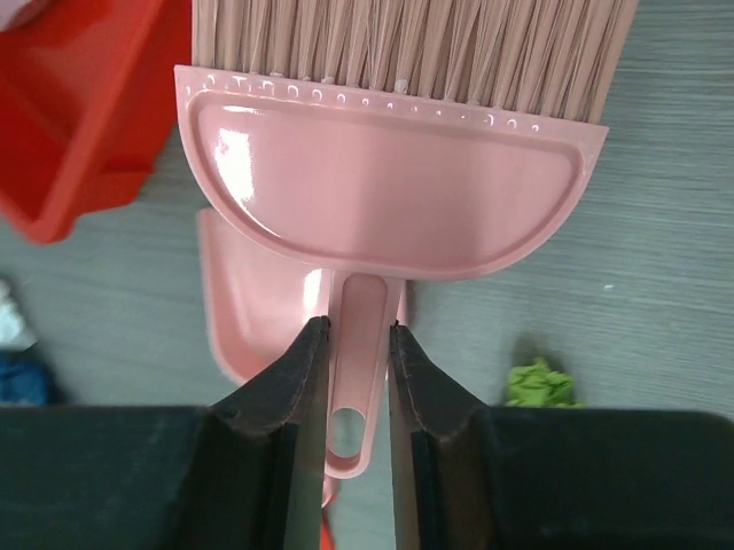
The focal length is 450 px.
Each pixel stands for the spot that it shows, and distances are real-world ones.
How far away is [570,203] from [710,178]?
0.529ft

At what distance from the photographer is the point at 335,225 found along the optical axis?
13.1cm

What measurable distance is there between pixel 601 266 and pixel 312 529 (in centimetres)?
22.7

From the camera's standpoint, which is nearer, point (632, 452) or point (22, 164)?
point (632, 452)

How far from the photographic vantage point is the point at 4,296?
400 millimetres

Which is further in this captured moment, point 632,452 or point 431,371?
point 431,371

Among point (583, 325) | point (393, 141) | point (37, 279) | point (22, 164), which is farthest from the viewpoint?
point (37, 279)

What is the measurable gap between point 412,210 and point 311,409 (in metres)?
0.069

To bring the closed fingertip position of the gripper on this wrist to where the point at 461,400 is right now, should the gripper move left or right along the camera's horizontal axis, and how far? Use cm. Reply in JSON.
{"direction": "right", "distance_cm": 2.0}

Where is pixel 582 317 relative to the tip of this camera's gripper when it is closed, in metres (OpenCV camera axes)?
(0.127, 0.007, 0.110)

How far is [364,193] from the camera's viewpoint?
0.126m

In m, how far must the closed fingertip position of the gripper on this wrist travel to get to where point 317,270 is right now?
0.155

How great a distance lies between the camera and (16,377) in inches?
15.70

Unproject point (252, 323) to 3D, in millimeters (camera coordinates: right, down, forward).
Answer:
(-84, 36, 326)

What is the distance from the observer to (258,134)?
0.123m

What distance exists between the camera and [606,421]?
0.034 meters

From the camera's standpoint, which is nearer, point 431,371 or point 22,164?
point 431,371

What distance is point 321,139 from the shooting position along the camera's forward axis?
12.2 cm

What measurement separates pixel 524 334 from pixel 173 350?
26.7 cm

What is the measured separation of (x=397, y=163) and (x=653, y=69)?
181 mm

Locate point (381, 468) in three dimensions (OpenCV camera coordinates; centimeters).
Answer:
(0.9, 14.1, 32.6)

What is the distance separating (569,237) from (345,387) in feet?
0.546

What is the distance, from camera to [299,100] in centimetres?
11.7

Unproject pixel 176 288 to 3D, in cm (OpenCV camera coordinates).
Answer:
(-14.8, 1.0, 34.2)

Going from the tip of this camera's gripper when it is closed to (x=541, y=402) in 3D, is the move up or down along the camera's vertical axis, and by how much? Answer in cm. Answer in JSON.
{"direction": "down", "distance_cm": 5.7}

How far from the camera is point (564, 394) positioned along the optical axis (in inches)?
10.42

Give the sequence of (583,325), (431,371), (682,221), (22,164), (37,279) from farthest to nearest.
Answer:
(37,279), (22,164), (583,325), (682,221), (431,371)
